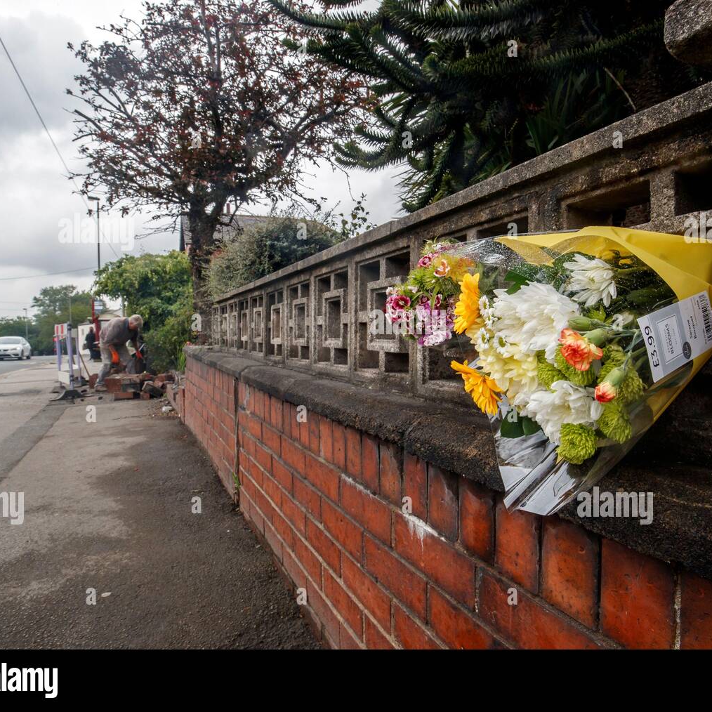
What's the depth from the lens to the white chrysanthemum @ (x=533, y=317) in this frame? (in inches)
28.7in
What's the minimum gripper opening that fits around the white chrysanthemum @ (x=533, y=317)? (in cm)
9.7cm
